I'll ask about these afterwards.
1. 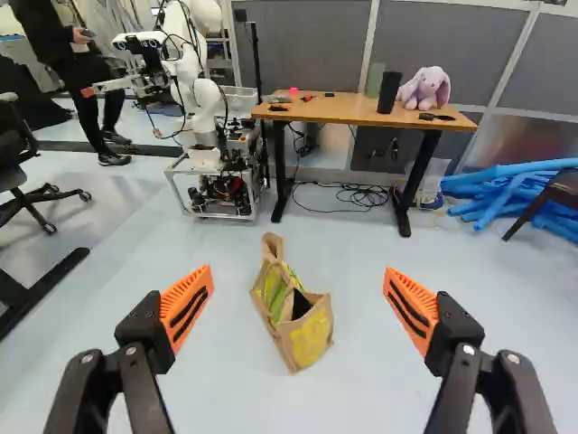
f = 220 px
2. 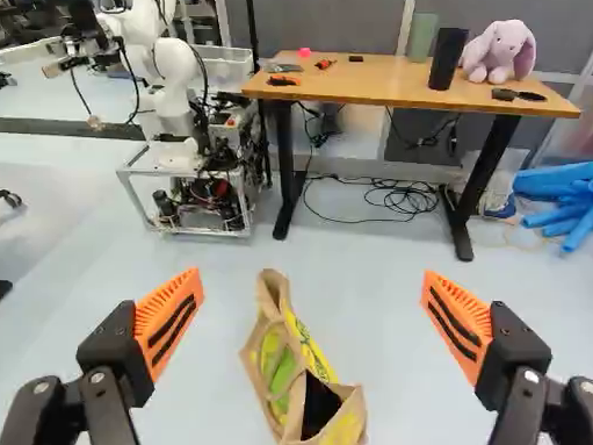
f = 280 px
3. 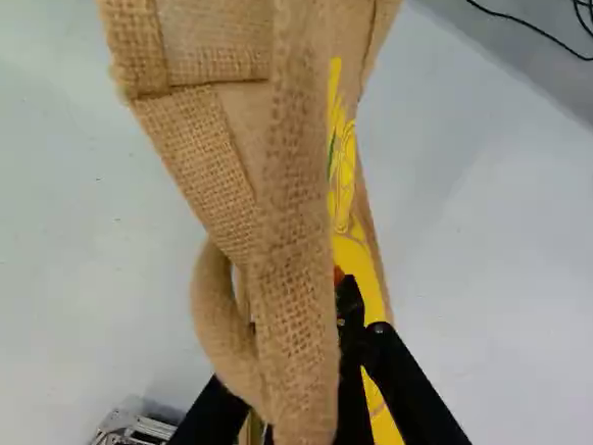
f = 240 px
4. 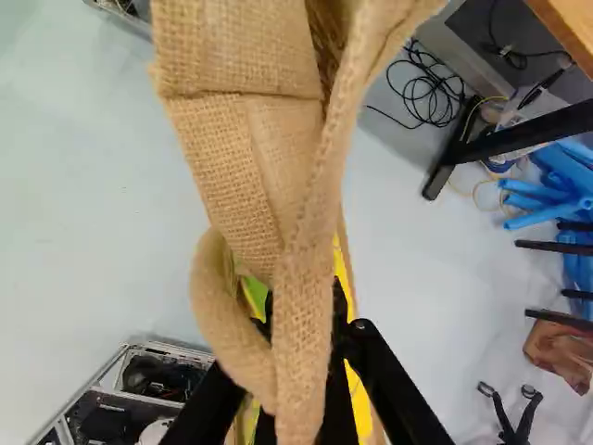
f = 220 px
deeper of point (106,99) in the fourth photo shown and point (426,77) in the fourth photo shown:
point (426,77) in the fourth photo shown
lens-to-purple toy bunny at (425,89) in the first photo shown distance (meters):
1.05
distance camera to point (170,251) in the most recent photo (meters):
0.83
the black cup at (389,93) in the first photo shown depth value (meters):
1.00
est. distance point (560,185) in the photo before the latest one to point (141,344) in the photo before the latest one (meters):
1.11
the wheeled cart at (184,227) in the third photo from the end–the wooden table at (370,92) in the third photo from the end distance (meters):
1.02
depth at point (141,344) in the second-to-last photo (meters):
0.62
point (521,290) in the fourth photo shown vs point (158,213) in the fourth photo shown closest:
point (158,213) in the fourth photo shown
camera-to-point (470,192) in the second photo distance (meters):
1.19
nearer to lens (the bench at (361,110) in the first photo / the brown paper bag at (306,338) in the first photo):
brown paper bag
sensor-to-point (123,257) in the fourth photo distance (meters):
0.80
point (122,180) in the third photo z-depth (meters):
0.58
